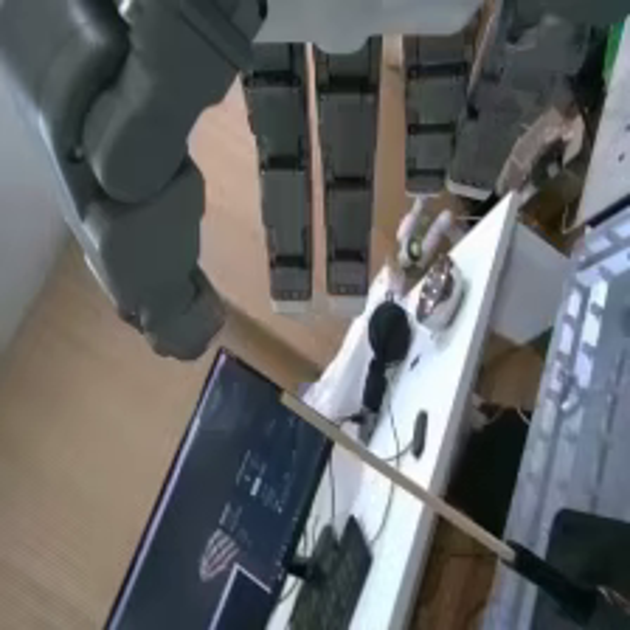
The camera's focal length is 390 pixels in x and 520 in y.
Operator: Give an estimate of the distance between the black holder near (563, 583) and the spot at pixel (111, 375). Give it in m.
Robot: 2.82
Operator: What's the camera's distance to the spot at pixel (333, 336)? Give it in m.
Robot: 2.62
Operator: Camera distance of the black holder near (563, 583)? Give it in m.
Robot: 0.19
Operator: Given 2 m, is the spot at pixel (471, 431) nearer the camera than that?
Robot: Yes
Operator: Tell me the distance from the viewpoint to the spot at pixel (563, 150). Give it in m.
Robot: 1.85
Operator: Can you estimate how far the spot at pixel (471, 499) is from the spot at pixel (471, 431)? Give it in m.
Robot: 0.16
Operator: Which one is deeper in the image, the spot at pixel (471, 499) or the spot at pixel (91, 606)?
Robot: spot at pixel (91, 606)
